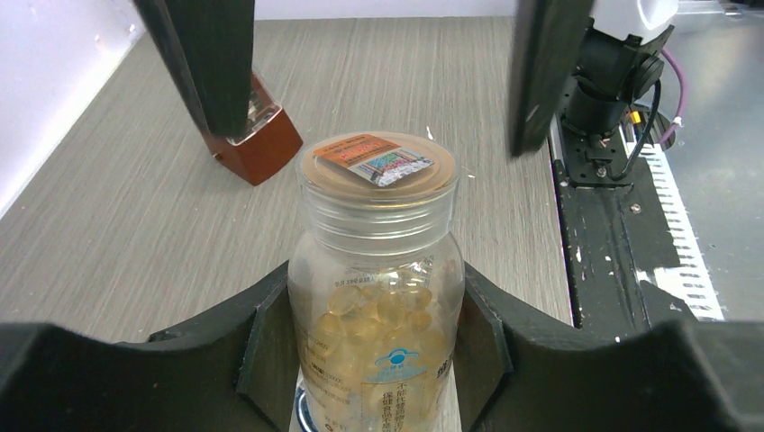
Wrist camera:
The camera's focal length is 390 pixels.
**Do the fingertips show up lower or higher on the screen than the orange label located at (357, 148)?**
Lower.

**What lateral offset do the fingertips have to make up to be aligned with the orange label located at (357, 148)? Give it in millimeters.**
3mm to the left.

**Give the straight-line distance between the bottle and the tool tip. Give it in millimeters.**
56mm.

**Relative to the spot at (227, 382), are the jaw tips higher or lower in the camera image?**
Higher.

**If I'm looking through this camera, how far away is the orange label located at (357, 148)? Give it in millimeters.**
97mm.

